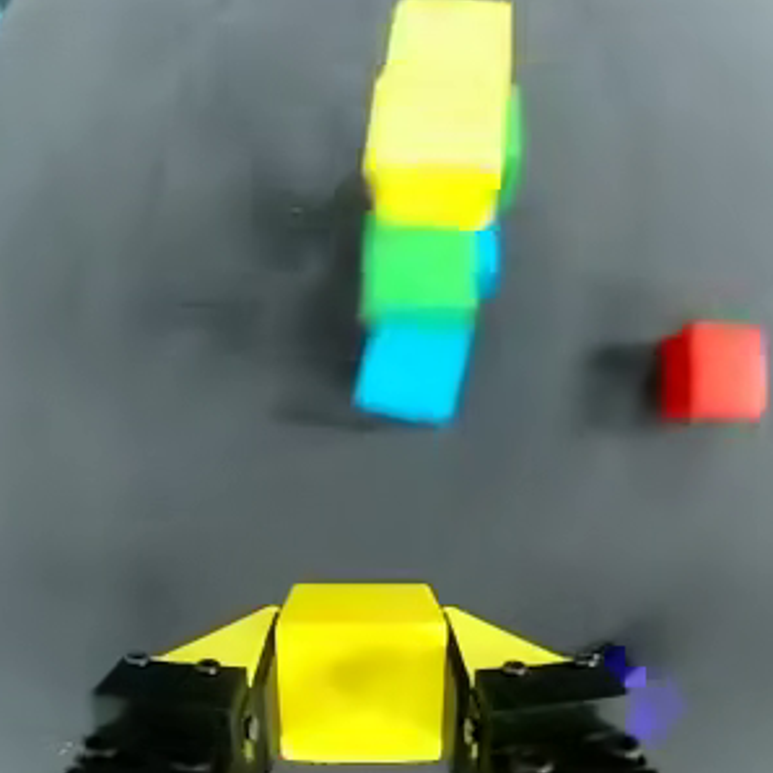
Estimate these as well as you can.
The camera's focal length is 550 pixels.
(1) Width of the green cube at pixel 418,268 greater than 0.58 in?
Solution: Yes
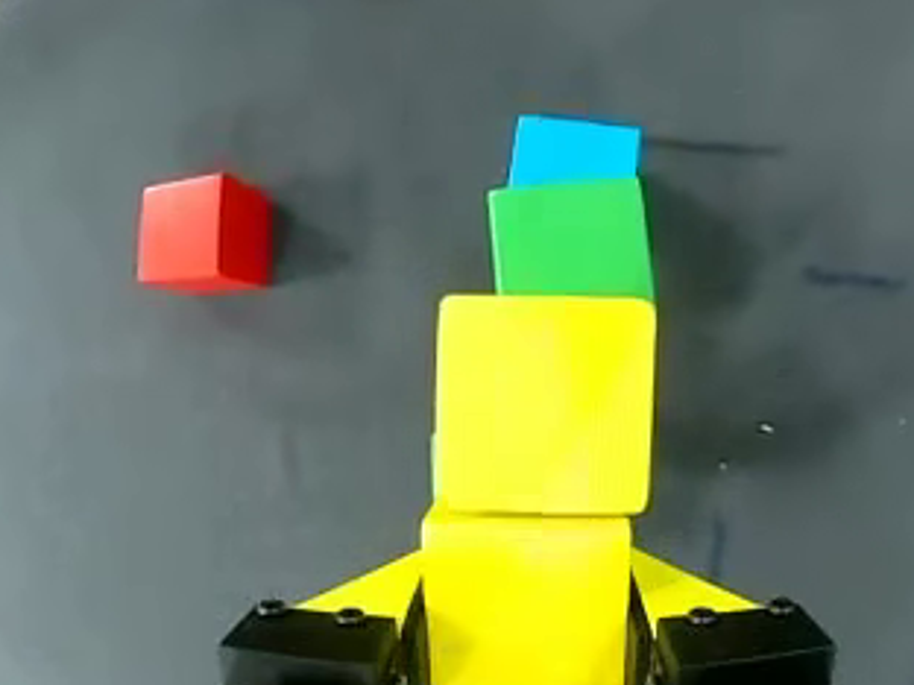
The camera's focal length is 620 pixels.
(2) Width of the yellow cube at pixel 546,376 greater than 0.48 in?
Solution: Yes
